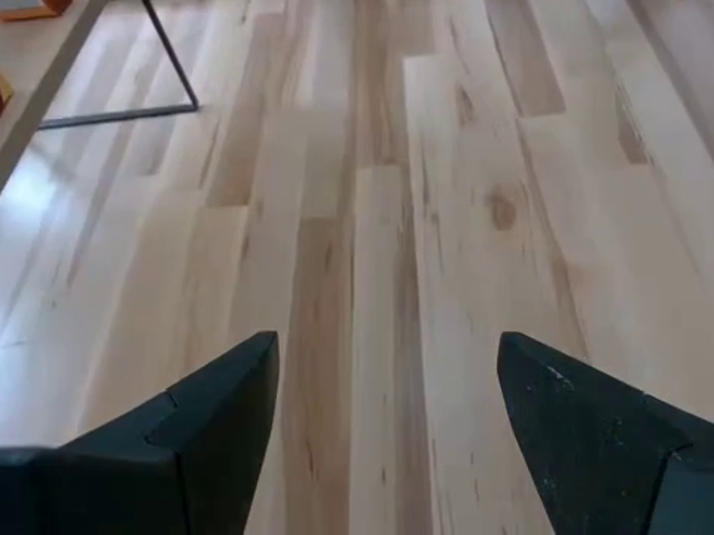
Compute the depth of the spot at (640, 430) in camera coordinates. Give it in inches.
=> 2.5 inches
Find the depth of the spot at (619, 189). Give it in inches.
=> 13.9 inches
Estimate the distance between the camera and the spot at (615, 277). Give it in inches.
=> 12.4 inches
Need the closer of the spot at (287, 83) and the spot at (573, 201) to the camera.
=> the spot at (573, 201)
